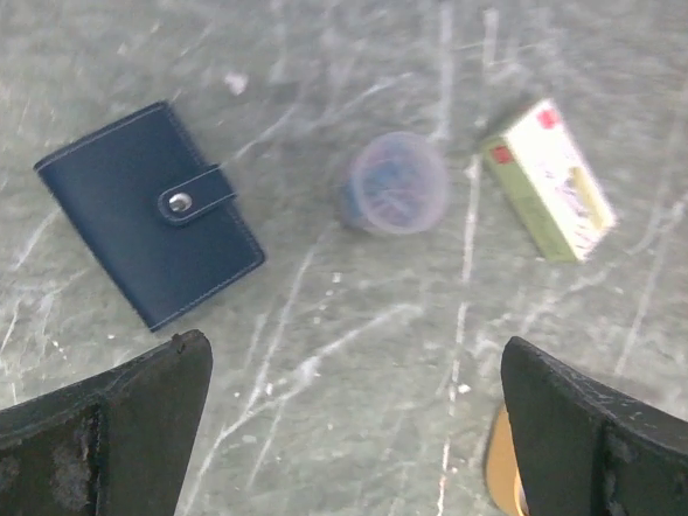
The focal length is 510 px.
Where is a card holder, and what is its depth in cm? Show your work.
Location: (138, 189)
Edges: (100, 130), (214, 294)
Apparent size = √((214 - 100)² + (294 - 130)²) = 200 px
Physical size ≈ 10.3 cm
Distance = focal length × physical size / apparent size = 510 × 10.3 / 200 = 26.3 cm
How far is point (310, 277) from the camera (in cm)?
32.7
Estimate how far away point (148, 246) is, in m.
0.268
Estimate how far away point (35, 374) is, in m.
0.265
